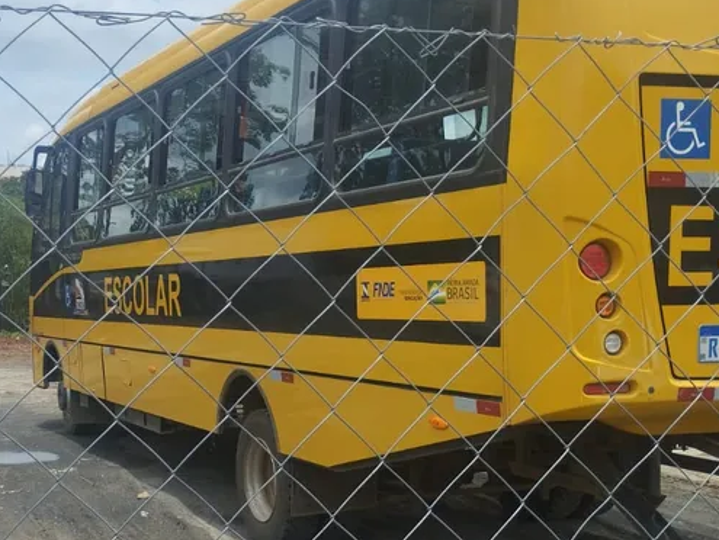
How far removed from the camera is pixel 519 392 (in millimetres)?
4185

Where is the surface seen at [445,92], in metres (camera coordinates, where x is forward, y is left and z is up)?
(4.78, -0.35, 0.75)

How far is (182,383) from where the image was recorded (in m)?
7.33

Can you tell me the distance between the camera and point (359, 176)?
207 inches

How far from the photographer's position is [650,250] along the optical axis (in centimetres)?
417

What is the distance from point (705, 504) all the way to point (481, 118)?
4058 mm

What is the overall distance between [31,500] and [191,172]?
2.93 m

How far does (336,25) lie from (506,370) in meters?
2.03

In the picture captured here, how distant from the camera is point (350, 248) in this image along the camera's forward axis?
5170mm

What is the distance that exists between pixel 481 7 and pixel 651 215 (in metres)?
1.10

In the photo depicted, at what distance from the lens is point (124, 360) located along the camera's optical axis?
8317 millimetres

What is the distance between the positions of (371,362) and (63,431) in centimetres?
714

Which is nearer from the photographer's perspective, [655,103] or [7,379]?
[655,103]

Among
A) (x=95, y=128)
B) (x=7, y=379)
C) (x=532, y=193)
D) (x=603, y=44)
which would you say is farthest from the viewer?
(x=7, y=379)

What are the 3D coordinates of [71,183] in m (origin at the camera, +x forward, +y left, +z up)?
(10.16, 2.70, 0.82)

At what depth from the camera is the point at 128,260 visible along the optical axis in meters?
8.04

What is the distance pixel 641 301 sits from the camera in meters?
4.17

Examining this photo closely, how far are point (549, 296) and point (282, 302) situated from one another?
2.00 meters

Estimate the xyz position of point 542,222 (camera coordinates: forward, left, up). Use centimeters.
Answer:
(416, -66, 17)

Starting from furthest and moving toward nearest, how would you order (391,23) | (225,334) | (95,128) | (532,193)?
(95,128) > (225,334) > (391,23) > (532,193)

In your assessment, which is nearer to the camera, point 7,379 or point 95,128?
point 95,128

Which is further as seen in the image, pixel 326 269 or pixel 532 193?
pixel 326 269

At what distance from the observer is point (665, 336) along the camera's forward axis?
4.18 meters
